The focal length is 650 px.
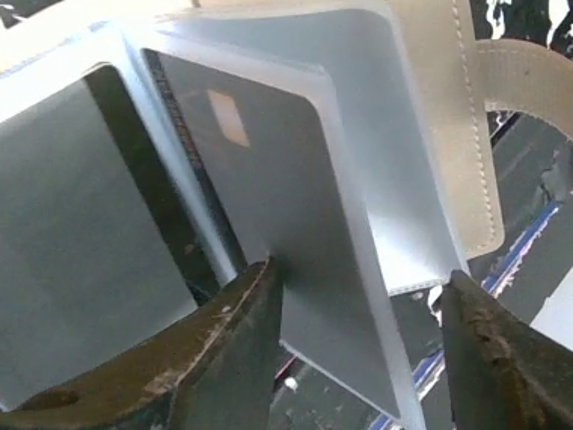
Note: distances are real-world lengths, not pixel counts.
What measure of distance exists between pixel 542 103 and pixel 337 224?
65 mm

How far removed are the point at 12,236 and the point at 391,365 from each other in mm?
78

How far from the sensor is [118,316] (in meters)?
0.15

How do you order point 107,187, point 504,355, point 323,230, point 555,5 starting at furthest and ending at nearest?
point 555,5 > point 107,187 > point 323,230 > point 504,355

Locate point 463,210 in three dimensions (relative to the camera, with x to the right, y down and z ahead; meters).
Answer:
(0.050, -0.001, 0.178)

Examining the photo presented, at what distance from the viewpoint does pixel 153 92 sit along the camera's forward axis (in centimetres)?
14.0

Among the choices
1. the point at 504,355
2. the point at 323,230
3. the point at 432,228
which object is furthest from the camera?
the point at 432,228

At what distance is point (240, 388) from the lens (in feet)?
0.37

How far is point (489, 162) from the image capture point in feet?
0.57

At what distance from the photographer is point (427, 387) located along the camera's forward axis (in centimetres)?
28.0

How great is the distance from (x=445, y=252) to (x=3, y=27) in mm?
114

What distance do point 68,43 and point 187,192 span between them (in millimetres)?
41

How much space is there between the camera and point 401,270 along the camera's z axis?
0.18 m

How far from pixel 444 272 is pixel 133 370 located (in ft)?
0.35

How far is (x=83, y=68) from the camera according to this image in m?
0.13

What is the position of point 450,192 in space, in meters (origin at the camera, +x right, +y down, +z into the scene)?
(0.044, -0.006, 0.172)

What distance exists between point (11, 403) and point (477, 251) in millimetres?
124

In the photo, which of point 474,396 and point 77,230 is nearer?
point 474,396

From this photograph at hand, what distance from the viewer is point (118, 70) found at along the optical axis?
5.29 inches

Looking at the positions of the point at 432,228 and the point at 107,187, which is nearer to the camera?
the point at 107,187

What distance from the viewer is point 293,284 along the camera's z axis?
0.15 meters

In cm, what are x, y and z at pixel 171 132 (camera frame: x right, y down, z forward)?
(-2.5, -1.8, 14.6)

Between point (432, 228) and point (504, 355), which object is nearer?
point (504, 355)
